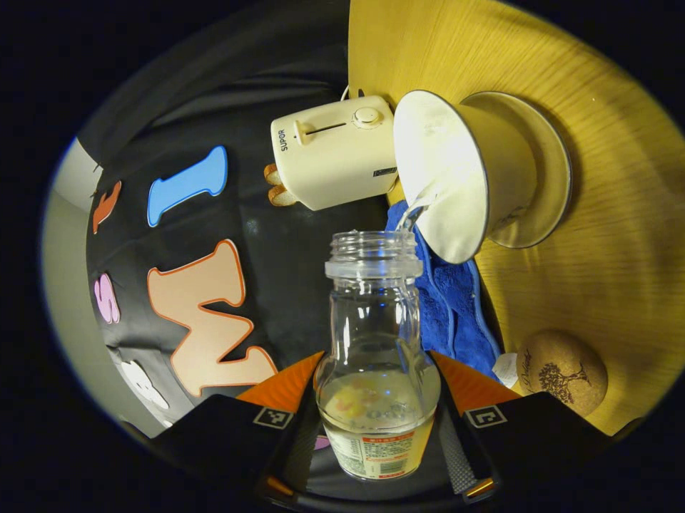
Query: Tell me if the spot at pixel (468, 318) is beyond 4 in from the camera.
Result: yep
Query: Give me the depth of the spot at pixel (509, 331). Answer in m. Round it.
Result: 0.14 m
